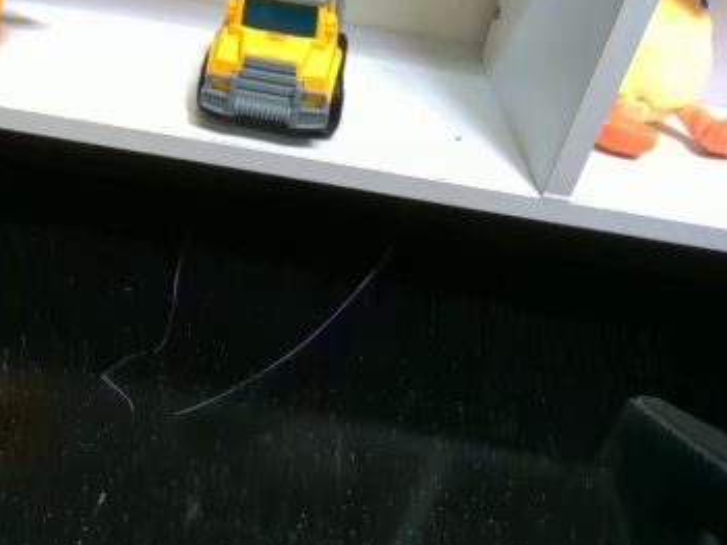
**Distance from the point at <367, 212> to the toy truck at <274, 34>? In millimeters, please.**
About 189 millimeters.

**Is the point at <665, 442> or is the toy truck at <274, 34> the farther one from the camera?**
The toy truck at <274, 34>.

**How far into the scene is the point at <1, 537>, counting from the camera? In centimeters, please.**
About 22.2 centimeters.

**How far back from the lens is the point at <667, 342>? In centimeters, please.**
About 40.9 centimeters.

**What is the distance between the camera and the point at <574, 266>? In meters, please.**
About 0.454 meters.

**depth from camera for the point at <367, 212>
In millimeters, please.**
About 453 millimeters.

